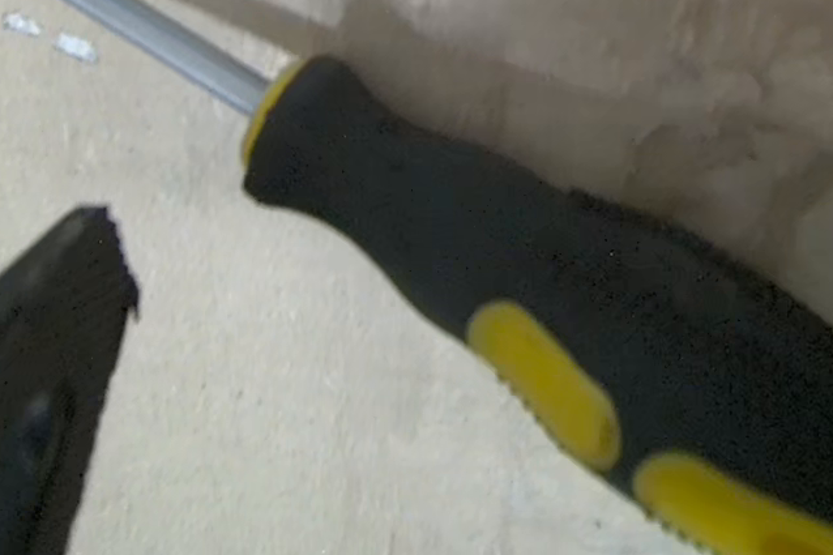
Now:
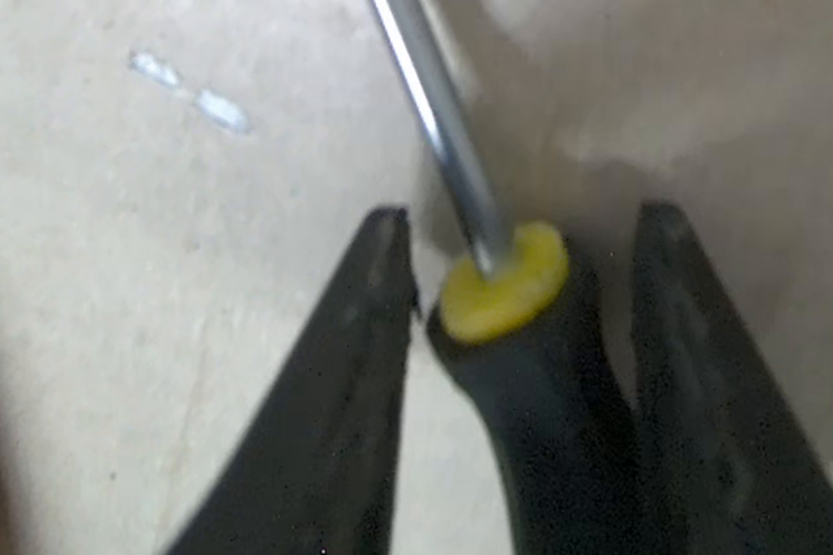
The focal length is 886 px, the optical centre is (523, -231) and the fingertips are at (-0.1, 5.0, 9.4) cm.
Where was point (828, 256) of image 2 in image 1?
[530, 52]
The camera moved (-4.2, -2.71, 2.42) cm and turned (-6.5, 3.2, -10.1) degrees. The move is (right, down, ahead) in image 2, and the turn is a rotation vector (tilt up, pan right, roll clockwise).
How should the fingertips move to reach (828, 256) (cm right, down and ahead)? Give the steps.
Same point in image 1: (530, 52)
Lens distortion: small
With the camera's turn undone = (530, 52) rotated by (6.5, -3.2, 10.1) degrees = (441, -62)
Disparity in x = 441 - 828 = -387 px
Pixels from centre = 441 - 523 = -82 px
Depth = (focal length · move right - pixels from centre · move ahead) / disparity = (886 · (-4.2) - (-82) · 2.42) / (-387) = (-3721.2 - (-198.44)) / (-387) = -3522.76 / (-387) = 9.1 cm
Right of the camera ≈ 3.1 cm
Down from the camera ≈ 4.7 cm
From the fingertips = (right, down, depth) - fingertips = (3.1, 4.7, 9.1) - (-0.1, 5.0, 9.4) = (3.2, -0.3, -0.3) cm
Between the fingers? maybe
